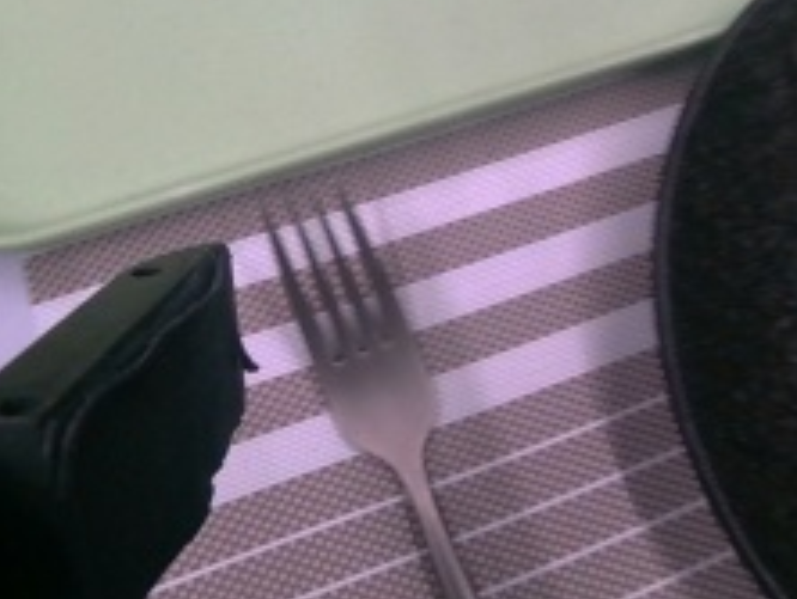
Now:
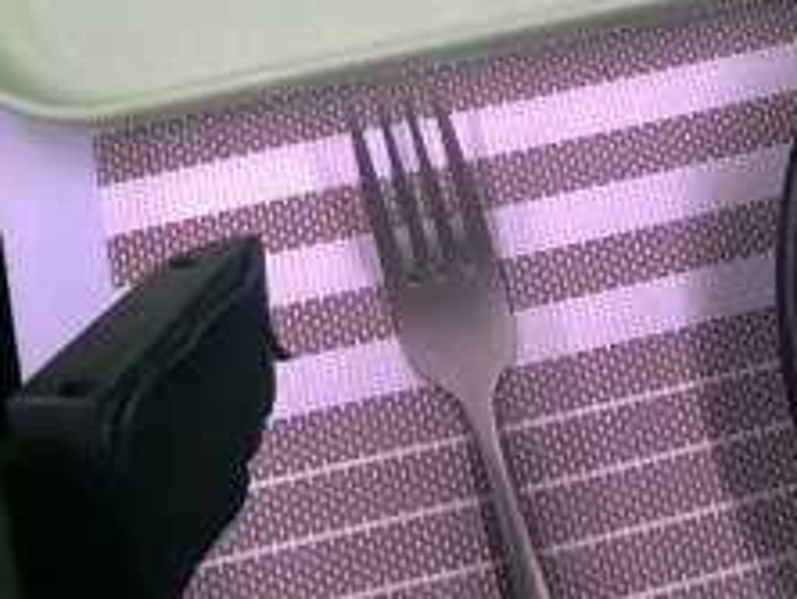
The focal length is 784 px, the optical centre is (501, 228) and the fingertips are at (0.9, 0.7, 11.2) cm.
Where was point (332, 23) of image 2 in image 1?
[241, 134]
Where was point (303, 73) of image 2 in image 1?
[221, 182]
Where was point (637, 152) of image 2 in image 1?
[527, 222]
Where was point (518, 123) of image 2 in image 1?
[418, 208]
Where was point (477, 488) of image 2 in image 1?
[416, 543]
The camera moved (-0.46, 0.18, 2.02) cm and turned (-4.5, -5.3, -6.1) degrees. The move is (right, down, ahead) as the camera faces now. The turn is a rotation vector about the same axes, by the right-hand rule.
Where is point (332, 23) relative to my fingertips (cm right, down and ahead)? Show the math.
Match in image 1: (241, 134)
Lens distortion: small
Without the rotation = (241, 134) rotated by (4.5, 5.3, 6.1) degrees = (331, 51)
Disparity in y = 51 - 23 = 28 px
Pixels from centre = 51 - 228 = -177 px
Depth = (focal length * move down - pixels from centre * move ahead) / disparity = (784 * 0.18 - (-177) * 2.02) / 28 = (141.12 - (-357.54)) / 28 = 498.66 / 28 = 17.8 cm
Right of the camera = (x - centre x) * depth / focal length = (332 - 501) * 17.8 / 784 = -3.8 cm
Down from the camera = (y - centre y) * depth / focal length = (23 - 228) * 17.8 / 784 = -4.7 cm
Offset = (right, down, depth) - fingertips = (-3.8, -4.7, 17.8) - (0.9, 0.7, 11.2) = (-4.7, -5.4, 6.6) cm
Between the fingers? no
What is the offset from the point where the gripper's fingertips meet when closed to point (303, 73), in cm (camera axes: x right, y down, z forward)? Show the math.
Match in image 1: (221, 182)
Lens distortion: small
Without the rotation = (221, 182) rotated by (4.5, 5.3, 6.1) degrees = (308, 97)
Disparity in y = 97 - 73 = 24 px
Pixels from centre = 97 - 228 = -131 px
Depth = (focal length * move down - pixels from centre * move ahead) / disparity = (784 * 0.18 - (-131) * 2.02) / 24 = (141.12 - (-264.62)) / 24 = 405.74 / 24 = 16.9 cm
Right of the camera = (x - centre x) * depth / focal length = (303 - 501) * 16.9 / 784 = -4.3 cm
Down from the camera = (y - centre y) * depth / focal length = (73 - 228) * 16.9 / 784 = -3.3 cm
Offset = (right, down, depth) - fingertips = (-4.3, -3.3, 16.9) - (0.9, 0.7, 11.2) = (-5.2, -4.0, 5.7) cm
Between the fingers? no
